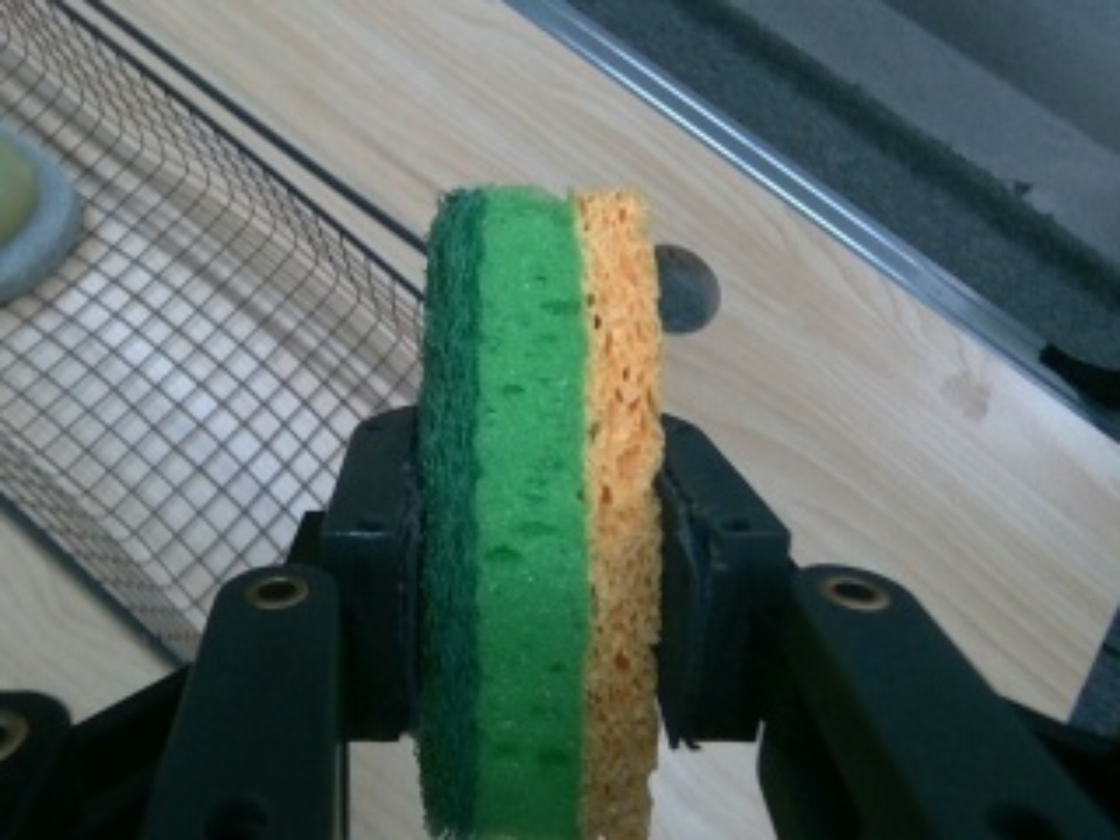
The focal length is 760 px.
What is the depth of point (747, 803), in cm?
30.0
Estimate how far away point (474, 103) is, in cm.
39.7
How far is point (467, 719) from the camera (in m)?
0.08
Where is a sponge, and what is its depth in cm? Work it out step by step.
Position in the image: (537, 411)
Opposite edges: (424, 510), (655, 512)
Span in the image = √((655 − 424)² + (512 − 510)²) = 231 px
Physical span ≈ 2.4 cm
Distance from the camera = focal length × physical span / span in the image = 760 × 2.4 / 231 = 7.9 cm
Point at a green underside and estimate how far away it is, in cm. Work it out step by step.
Position in the image: (505, 600)
Opposite edges: (427, 512), (581, 513)
Span in the image = √((581 − 427)² + (513 − 512)²) = 154 px
Physical span ≈ 1.6 cm
Distance from the camera = focal length × physical span / span in the image = 760 × 1.6 / 154 = 7.9 cm
